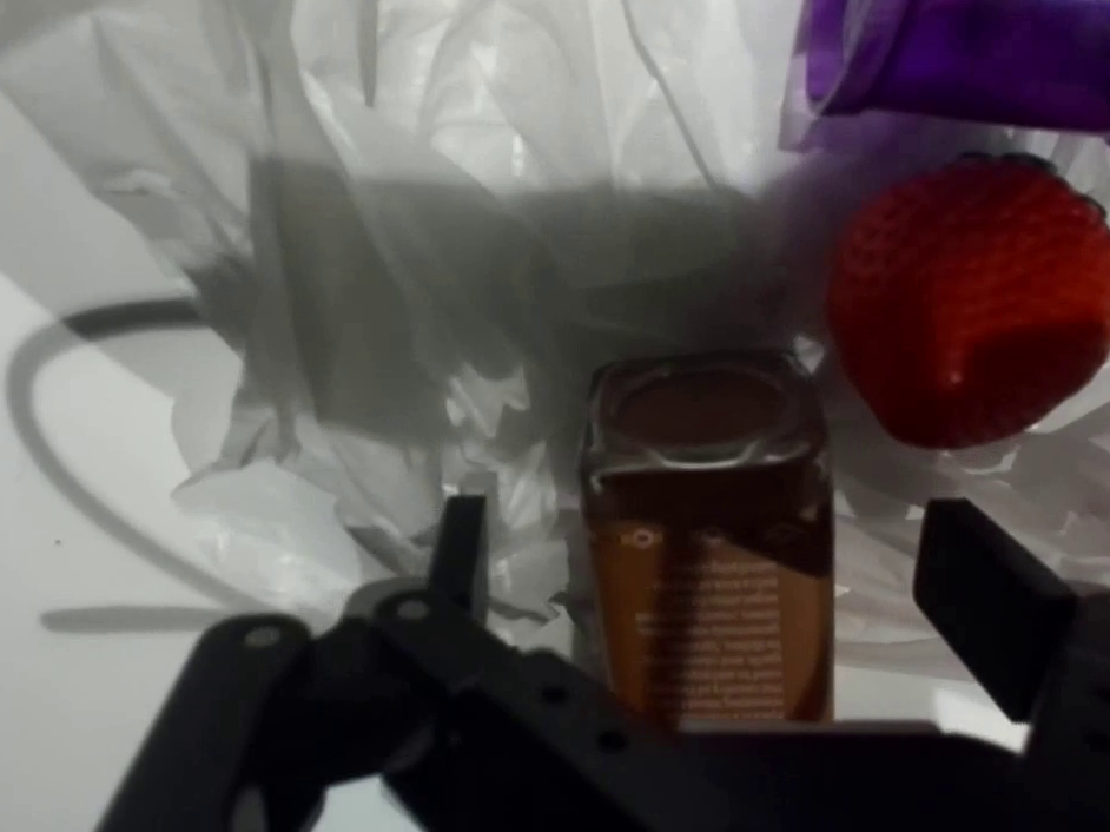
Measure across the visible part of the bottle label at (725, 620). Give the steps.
Actual size ~ 3.9 cm
Opposite edges: (603, 624), (829, 618)
Size in pixels = sqrt((829 - 603)**2 + (624 - 618)**2) = 226 px
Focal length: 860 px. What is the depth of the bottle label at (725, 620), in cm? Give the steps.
Distance from the camera = focal length * actual size / size in pixels = 860 * 3.9 / 226 = 14.8 cm
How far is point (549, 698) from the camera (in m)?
0.092
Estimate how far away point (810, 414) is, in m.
0.145
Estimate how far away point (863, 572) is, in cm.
18.6
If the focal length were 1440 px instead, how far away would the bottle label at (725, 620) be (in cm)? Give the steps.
Distance from the camera = focal length * actual size / size in pixels = 1440 * 3.9 / 226 = 24.8 cm
